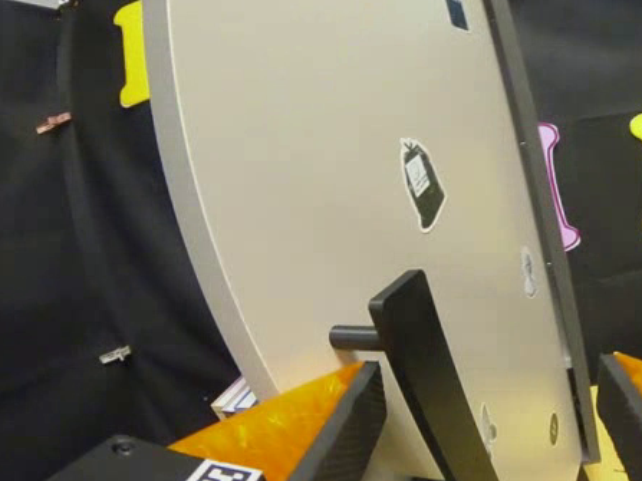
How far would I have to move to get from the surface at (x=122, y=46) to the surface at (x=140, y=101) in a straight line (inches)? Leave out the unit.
7.5
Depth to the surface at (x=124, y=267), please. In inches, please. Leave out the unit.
47.0
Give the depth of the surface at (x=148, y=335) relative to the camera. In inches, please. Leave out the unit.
48.0
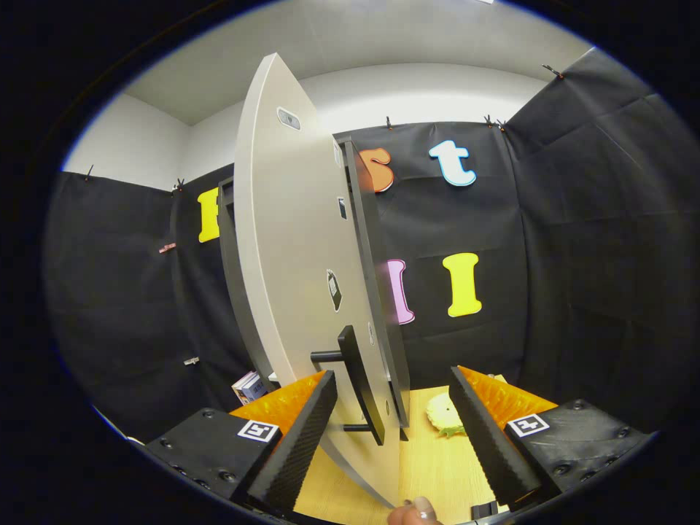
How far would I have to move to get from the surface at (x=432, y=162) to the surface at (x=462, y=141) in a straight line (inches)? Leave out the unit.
8.5
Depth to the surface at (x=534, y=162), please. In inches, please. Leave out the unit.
27.1
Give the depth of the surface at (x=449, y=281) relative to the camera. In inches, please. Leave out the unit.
35.7
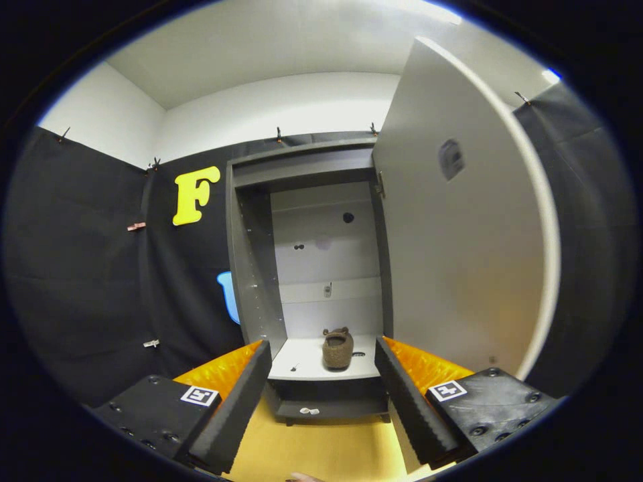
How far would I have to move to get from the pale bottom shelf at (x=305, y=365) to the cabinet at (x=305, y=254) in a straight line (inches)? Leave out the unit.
16.1
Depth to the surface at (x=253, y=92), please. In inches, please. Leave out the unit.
43.1
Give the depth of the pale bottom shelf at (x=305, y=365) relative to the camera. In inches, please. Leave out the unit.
19.7
